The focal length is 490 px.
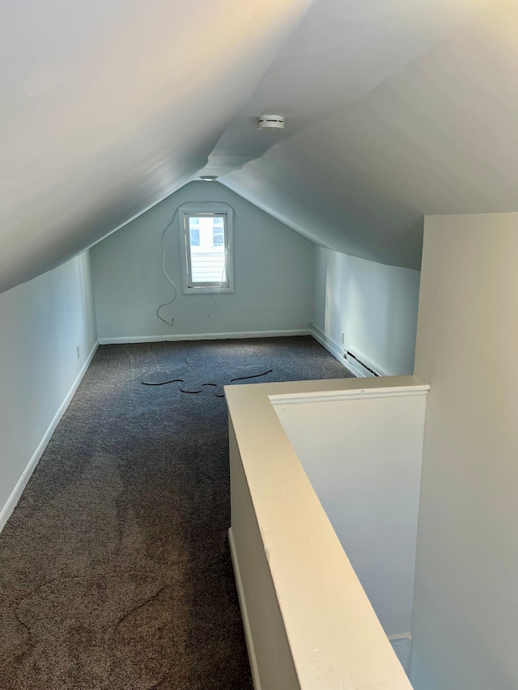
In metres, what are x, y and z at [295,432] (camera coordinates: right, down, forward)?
(0.15, 0.36, 2.00)

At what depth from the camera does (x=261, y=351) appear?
17.6 ft

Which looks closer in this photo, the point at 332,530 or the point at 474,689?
the point at 332,530

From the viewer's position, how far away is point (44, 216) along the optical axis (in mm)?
1337

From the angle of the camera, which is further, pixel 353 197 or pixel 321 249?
pixel 321 249

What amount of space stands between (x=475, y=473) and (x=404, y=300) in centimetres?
194

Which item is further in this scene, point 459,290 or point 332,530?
point 459,290

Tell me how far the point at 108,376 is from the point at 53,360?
109 centimetres

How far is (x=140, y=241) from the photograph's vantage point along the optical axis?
547cm

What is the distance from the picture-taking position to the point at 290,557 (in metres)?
1.07

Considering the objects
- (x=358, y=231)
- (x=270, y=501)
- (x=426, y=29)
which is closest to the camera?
(x=426, y=29)

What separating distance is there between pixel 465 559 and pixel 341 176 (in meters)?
1.64

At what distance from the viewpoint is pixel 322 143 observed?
1.95m

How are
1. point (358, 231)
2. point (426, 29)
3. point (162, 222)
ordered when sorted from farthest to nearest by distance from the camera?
point (162, 222), point (358, 231), point (426, 29)

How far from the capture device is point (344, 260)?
4.77 m

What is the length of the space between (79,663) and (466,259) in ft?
6.35

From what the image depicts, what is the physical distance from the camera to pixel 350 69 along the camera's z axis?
4.35 ft

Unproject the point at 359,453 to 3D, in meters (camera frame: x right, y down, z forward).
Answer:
(0.43, 0.46, 2.08)

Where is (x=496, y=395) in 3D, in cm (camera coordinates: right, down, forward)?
(80, 17, 165)

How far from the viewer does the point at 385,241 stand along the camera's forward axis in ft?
9.18

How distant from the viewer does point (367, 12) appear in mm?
1038

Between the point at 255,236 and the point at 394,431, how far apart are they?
401 cm

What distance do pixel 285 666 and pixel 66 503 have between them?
191 cm
